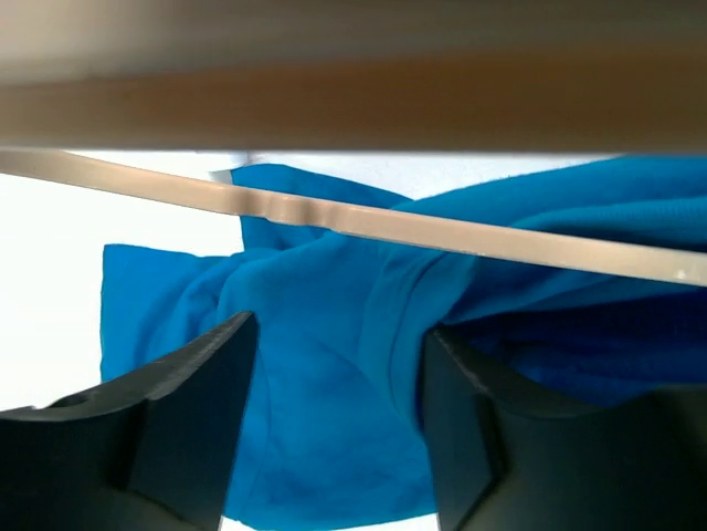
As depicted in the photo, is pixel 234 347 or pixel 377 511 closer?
pixel 234 347

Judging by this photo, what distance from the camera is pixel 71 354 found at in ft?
0.843

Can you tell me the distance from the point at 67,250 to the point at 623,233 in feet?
0.941

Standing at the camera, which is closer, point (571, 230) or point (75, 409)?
point (75, 409)

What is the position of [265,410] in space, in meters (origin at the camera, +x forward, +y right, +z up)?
(0.209, -0.040, -0.067)

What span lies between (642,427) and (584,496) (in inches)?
0.56

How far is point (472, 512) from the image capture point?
7.8 cm

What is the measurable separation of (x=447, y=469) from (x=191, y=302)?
172 millimetres

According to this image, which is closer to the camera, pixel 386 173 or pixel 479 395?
pixel 479 395

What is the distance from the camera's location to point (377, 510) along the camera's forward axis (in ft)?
0.713

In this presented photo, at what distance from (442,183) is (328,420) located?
0.170m

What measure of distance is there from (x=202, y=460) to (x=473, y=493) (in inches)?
2.30

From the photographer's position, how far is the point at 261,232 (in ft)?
0.835

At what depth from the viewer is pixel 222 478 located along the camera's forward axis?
0.110 metres

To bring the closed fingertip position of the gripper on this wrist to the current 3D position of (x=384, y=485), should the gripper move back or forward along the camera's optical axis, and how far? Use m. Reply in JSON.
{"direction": "forward", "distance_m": 0.064}

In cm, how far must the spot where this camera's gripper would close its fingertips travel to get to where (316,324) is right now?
5.2

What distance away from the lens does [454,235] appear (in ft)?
0.358

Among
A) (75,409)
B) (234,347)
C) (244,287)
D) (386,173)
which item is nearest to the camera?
(75,409)

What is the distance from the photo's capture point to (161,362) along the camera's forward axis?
98 millimetres

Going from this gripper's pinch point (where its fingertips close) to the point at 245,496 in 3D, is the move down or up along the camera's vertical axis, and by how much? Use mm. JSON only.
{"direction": "down", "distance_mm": 93}

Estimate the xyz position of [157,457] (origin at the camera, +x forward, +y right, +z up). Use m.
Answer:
(0.074, -0.033, -0.032)

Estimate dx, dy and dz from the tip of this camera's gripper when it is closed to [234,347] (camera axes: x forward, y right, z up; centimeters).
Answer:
(-2.9, -2.6, -0.4)

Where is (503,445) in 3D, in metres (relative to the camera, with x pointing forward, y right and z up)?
(0.061, 0.022, -0.025)

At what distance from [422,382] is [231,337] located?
5.7 centimetres

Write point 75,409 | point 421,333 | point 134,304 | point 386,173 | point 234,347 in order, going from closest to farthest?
1. point 75,409
2. point 234,347
3. point 421,333
4. point 134,304
5. point 386,173

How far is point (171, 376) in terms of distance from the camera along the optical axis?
3.49 inches

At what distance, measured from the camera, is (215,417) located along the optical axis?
10.4 centimetres
